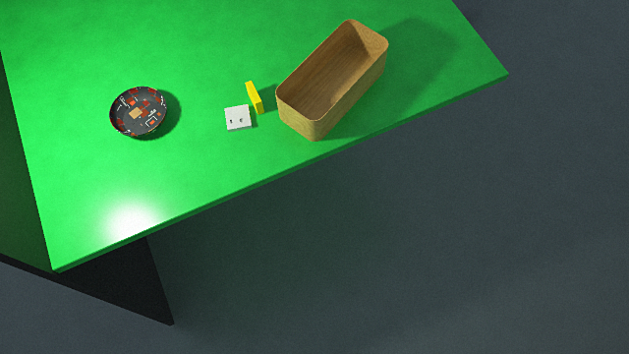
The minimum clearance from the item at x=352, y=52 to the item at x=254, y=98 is 1.5 in.
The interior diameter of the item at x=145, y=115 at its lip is 5.4 in.
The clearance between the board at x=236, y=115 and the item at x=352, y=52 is 2.8 in.
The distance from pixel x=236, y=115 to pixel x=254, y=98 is 2.6 in.
